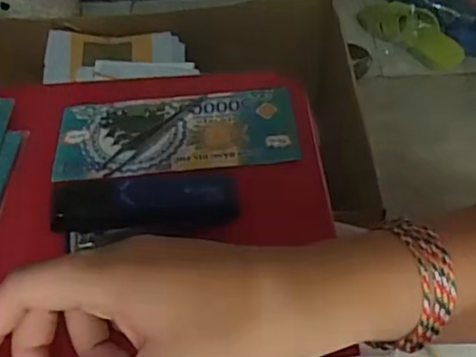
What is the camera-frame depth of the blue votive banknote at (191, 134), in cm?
37.3
